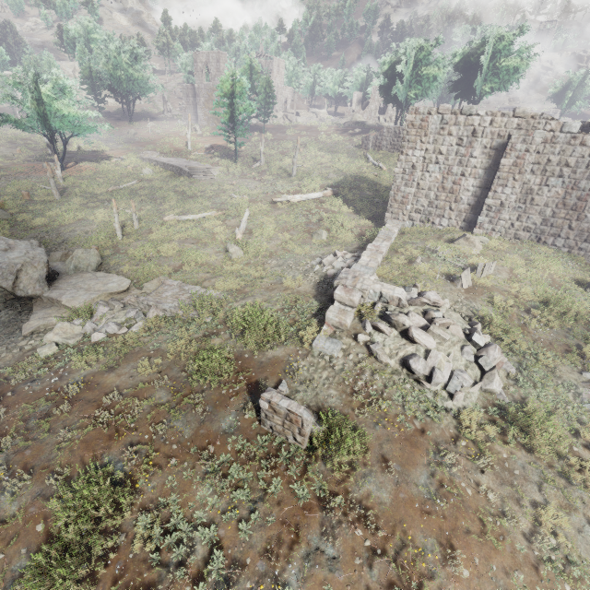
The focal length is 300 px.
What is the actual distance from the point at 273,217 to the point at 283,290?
30.8ft

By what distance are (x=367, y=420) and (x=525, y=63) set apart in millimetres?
47380

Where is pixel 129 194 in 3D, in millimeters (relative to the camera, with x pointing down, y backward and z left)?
(-9490, -27734, 15557)

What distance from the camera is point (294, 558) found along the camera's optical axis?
580cm

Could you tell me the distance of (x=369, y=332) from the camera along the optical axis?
9.85m

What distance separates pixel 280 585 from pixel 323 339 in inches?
230

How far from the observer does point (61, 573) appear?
524cm

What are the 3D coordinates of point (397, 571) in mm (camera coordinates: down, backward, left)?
(5341, -5707, -1989)

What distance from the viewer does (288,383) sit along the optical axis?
8617 mm

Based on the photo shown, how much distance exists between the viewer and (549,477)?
7.16 metres

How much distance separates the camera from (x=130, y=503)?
20.8 feet

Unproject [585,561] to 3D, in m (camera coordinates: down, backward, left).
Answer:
(5.46, -6.04, -5.95)

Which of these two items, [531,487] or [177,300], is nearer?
[531,487]

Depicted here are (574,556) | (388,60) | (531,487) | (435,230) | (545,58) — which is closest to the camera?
(574,556)

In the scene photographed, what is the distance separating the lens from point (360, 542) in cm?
608

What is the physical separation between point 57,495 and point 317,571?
5558 mm

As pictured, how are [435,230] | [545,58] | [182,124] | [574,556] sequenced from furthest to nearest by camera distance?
1. [545,58]
2. [182,124]
3. [435,230]
4. [574,556]

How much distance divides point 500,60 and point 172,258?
149 ft

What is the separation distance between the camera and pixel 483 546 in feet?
20.1

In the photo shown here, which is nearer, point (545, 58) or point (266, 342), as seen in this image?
point (266, 342)

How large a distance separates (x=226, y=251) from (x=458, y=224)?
13.7 metres

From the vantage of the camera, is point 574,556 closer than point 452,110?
Yes

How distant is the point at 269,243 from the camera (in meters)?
17.7
